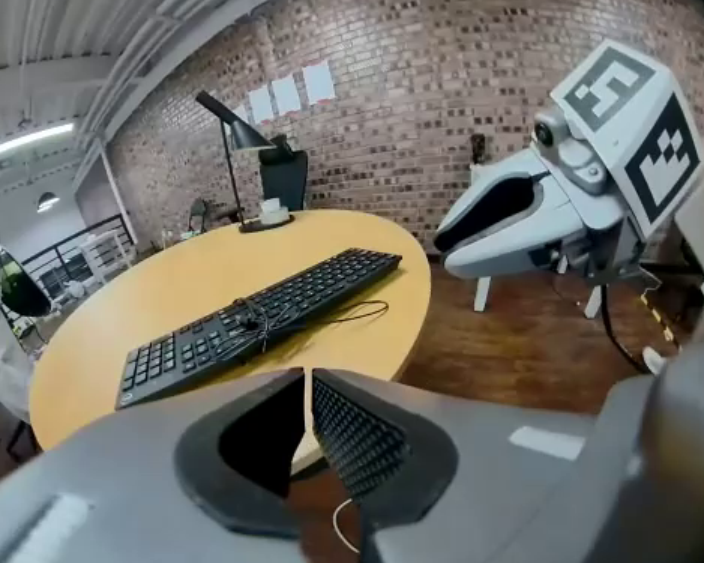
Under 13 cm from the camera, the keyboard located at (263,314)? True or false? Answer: false
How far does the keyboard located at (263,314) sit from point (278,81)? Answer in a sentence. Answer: Going straight from point (278,81) to the keyboard located at (263,314) covers 201 cm.
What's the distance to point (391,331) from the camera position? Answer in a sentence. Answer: The distance from the camera to point (391,331) is 28 cm.
